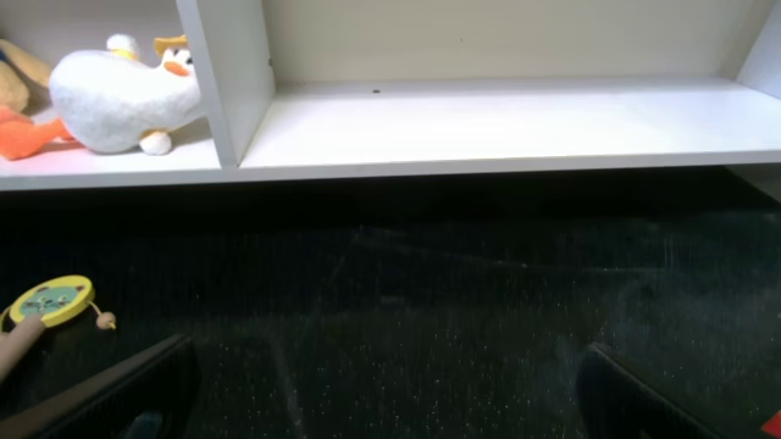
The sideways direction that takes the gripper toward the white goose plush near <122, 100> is left.
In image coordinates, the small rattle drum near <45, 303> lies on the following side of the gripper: left.
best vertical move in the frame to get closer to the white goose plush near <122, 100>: up
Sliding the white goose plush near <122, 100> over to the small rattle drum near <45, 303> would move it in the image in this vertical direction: down.
